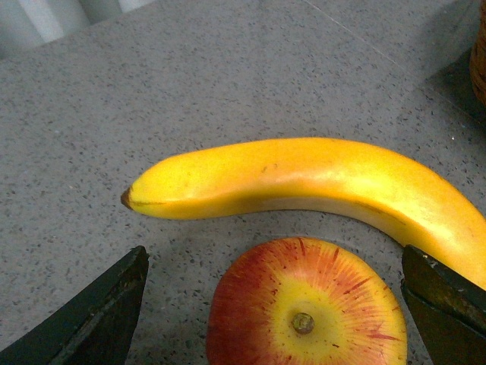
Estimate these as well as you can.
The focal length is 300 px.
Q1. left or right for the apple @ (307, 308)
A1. right

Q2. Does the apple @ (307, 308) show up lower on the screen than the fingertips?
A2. yes

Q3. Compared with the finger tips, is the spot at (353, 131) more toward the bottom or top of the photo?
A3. top

